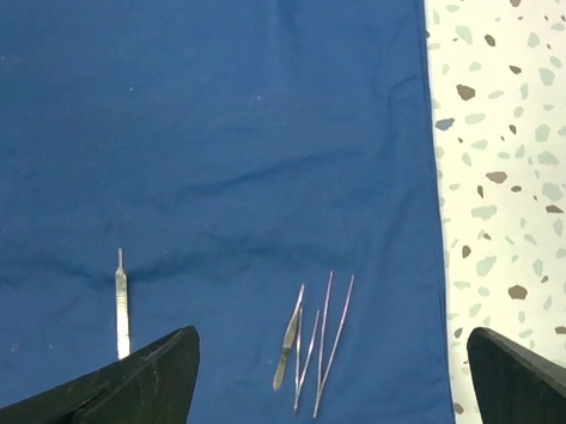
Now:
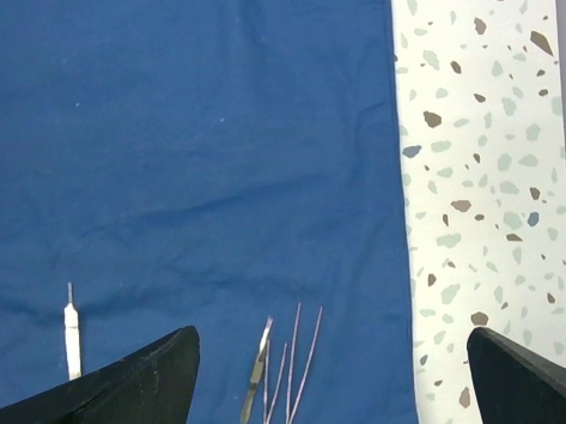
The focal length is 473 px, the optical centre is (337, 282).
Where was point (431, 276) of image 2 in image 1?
[465, 247]
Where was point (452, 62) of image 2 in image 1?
[486, 36]
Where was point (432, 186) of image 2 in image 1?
[466, 158]
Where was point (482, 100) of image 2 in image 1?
[518, 71]
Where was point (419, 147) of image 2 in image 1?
[452, 120]
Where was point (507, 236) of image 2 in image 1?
[547, 208]
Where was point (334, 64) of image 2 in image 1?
[366, 42]
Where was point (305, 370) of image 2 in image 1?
[337, 337]
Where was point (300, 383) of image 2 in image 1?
[332, 350]
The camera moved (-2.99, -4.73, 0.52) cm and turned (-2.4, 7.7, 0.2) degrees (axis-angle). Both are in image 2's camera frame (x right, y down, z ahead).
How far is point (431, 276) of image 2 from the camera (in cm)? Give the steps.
Same point in image 1: (465, 247)
Lens distortion: small
Corrected for the turn = (465, 247) rotated by (2.4, -7.7, -0.2) degrees = (399, 228)
Parallax in y = 228 - 276 = -48 px
Pixels from centre = 228 - 282 = -54 px
Depth = (focal length · move down - pixels from centre · move ahead) / parallax = (473 · (-4.73) - (-54) · 0.52) / (-48) = (-2237.29 - (-28.08)) / (-48) = -2209.21 / (-48) = 46.0 cm
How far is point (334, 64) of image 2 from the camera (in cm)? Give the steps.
Same point in image 1: (366, 42)
Lens distortion: small
Corrected for the turn = (366, 42) rotated by (2.4, -7.7, -0.2) degrees = (301, 16)
Parallax in y = 16 - 64 = -48 px
Pixels from centre = 16 - 282 = -266 px
Depth = (focal length · move down - pixels from centre · move ahead) / parallax = (473 · (-4.73) - (-266) · 0.52) / (-48) = (-2237.29 - (-138.32)) / (-48) = -2098.97 / (-48) = 43.7 cm
